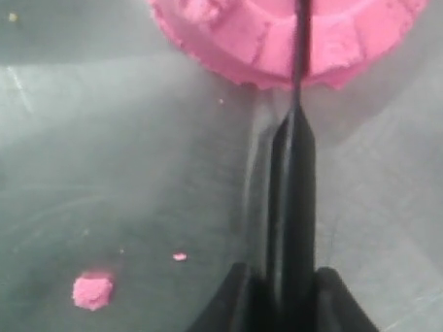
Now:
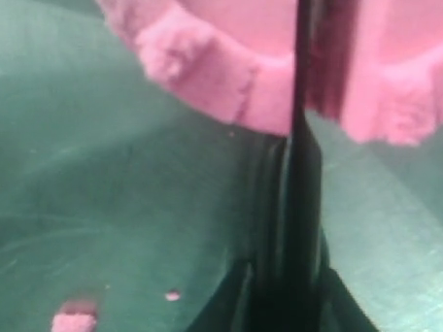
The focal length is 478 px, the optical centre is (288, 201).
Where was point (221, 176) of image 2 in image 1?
[215, 142]
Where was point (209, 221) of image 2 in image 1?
[207, 183]
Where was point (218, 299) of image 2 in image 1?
on the gripper
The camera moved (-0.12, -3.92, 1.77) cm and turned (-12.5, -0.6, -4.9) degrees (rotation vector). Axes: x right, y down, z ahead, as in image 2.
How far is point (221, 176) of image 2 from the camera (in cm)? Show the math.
Match in image 1: (215, 142)
Lens distortion: small
Without the rotation = (215, 142) rotated by (12.5, 0.6, 4.9) degrees = (227, 25)
Shift in y = 25 - 176 = -151 px
Pixels from centre = 25 - 201 = -176 px
Depth = (focal length * move down - pixels from centre * move ahead) / shift = (478 * (-3.92) - (-176) * 1.77) / (-151) = (-1873.76 - (-311.52)) / (-151) = -1562.24 / (-151) = 10.3 cm
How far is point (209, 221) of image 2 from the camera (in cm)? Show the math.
Match in image 1: (207, 183)
Lens distortion: small
Without the rotation = (207, 183) rotated by (12.5, 0.6, 4.9) degrees = (216, 69)
Shift in y = 69 - 221 = -152 px
Pixels from centre = 69 - 201 = -132 px
Depth = (focal length * move down - pixels from centre * move ahead) / shift = (478 * (-3.92) - (-132) * 1.77) / (-152) = (-1873.76 - (-233.64)) / (-152) = -1640.12 / (-152) = 10.8 cm
